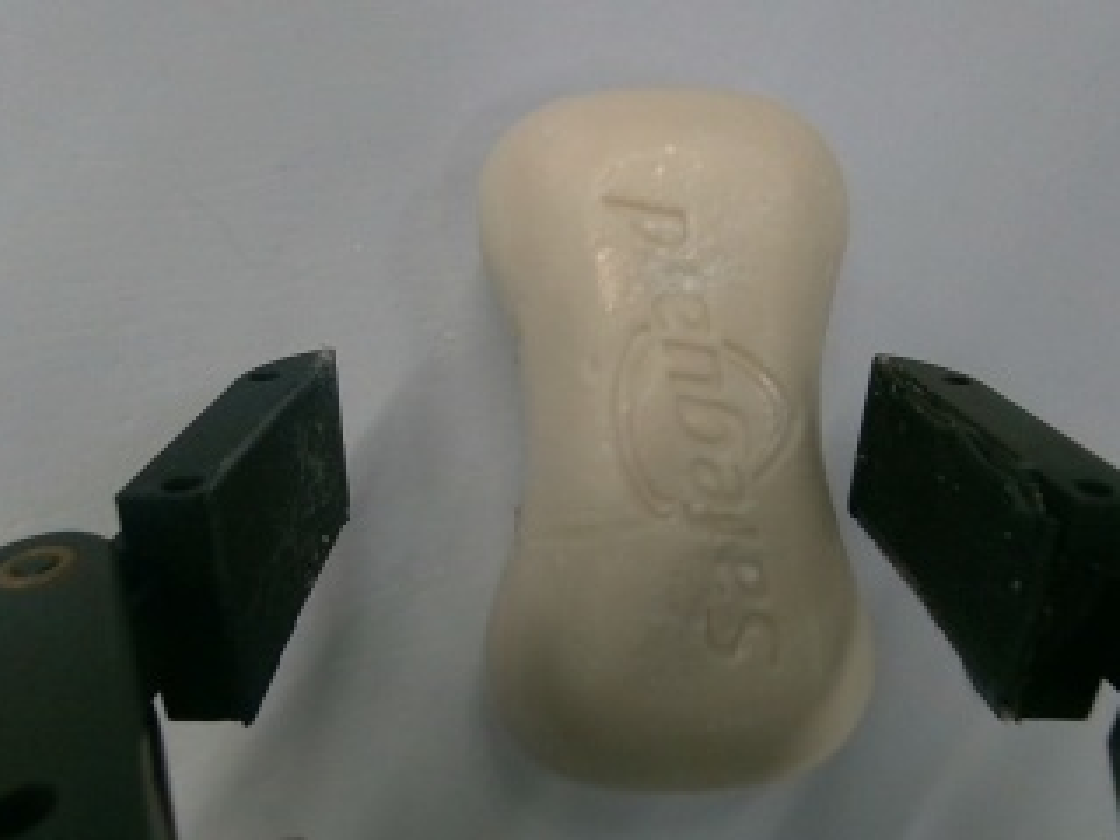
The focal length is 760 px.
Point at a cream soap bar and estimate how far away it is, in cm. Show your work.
Pixel: (680, 649)
Opposite edges: (670, 91), (681, 784)
Size in the image = sqrt((681 - 670)**2 + (784 - 91)**2) = 693 px
Actual size ~ 9.0 cm
Distance from the camera = focal length * actual size / size in the image = 760 * 9.0 / 693 = 9.9 cm
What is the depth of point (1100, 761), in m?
0.123
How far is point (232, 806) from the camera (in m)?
0.116
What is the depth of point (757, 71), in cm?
12.9
